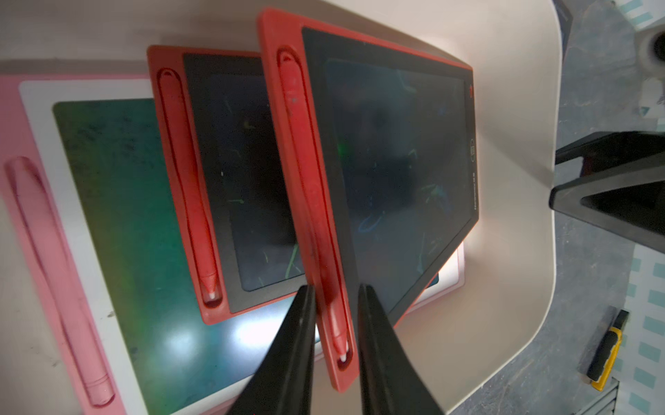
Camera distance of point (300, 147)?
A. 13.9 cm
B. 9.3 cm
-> B
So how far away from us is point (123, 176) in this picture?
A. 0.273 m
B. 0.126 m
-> B
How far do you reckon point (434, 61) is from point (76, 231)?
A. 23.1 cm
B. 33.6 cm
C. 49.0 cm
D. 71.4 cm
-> A
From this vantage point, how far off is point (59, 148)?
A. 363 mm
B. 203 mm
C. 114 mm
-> C
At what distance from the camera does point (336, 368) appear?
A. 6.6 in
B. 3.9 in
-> B
